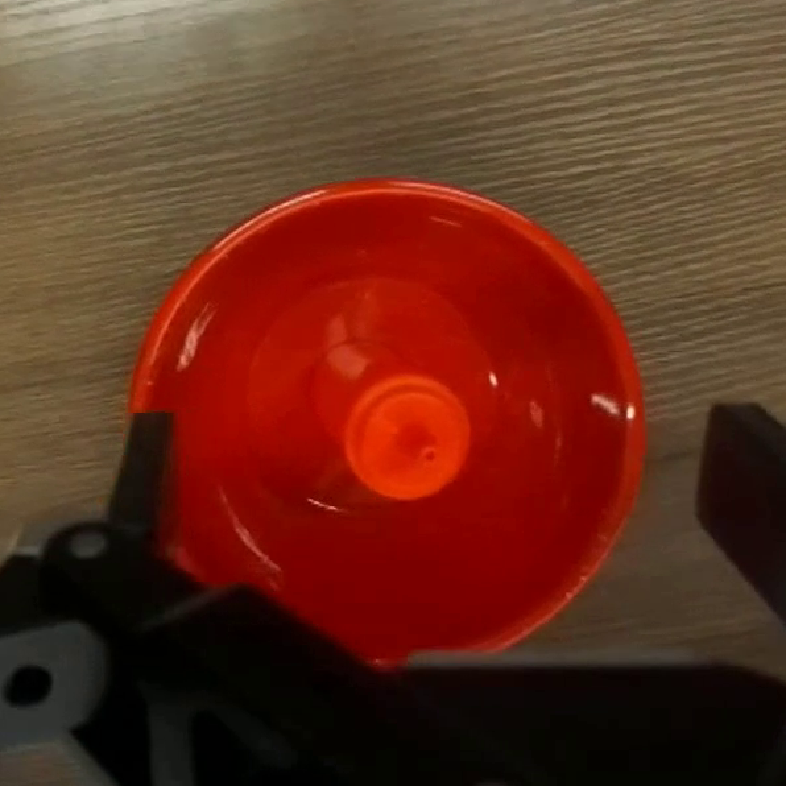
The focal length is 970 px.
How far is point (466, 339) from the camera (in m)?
0.35
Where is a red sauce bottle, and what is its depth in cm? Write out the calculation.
Location: (405, 438)
Opposite edges: (345, 460), (430, 375)
Span in the image = sqrt((430 - 345)**2 + (460 - 375)**2) = 120 px
Real span ~ 3.4 cm
Distance from the camera = focal length * real span / span in the image = 970 * 3.4 / 120 = 27.5 cm
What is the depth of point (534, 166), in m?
0.34
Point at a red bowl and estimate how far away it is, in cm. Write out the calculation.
Location: (542, 326)
Opposite edges: (164, 303), (624, 523)
Span in the image = sqrt((624 - 164)**2 + (523 - 303)**2) = 510 px
Real span ~ 15.7 cm
Distance from the camera = focal length * real span / span in the image = 970 * 15.7 / 510 = 29.9 cm
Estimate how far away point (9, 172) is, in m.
0.34
